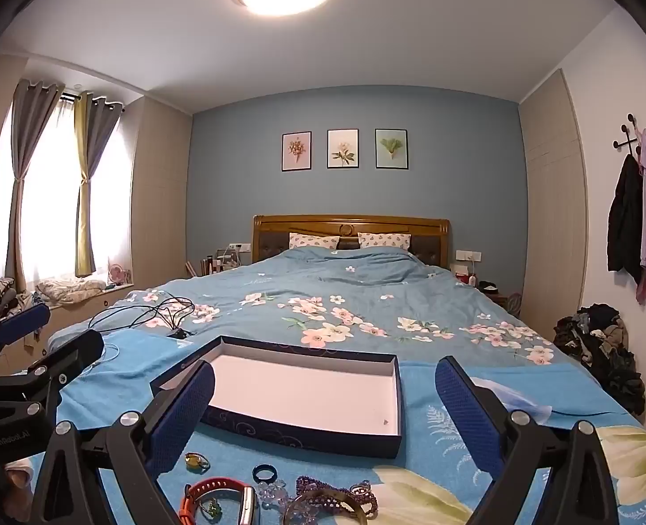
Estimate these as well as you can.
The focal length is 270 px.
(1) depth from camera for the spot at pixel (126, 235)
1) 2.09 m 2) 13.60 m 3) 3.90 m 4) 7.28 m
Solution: 1)
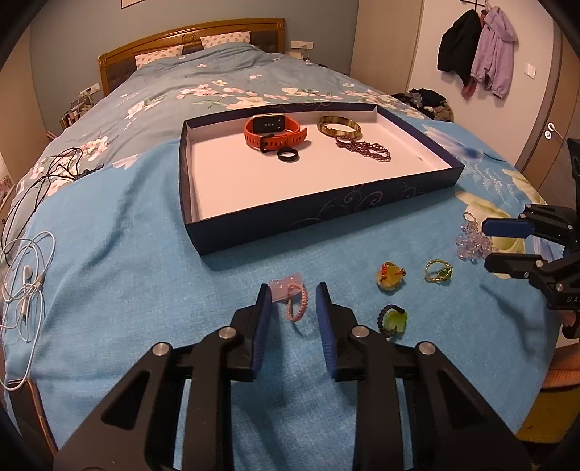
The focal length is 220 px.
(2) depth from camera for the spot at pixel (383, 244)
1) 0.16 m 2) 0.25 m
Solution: 1)
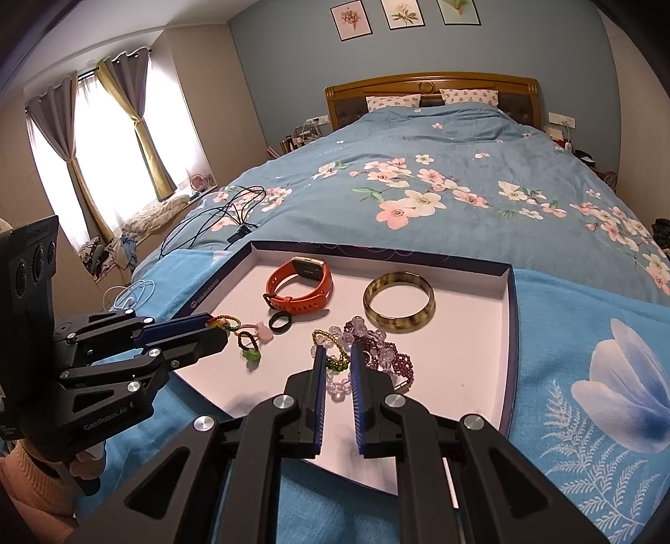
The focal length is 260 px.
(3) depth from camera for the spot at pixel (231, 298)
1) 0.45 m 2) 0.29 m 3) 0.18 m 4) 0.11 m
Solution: 2)
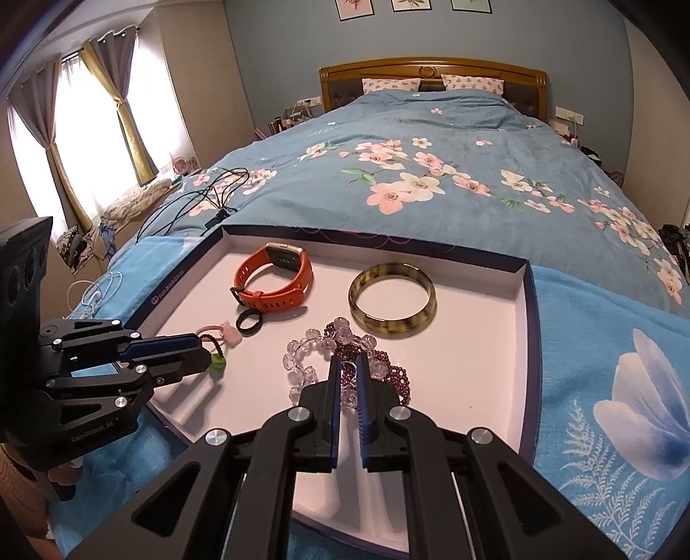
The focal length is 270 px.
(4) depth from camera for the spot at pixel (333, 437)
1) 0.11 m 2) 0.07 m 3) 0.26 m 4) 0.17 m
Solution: 2)
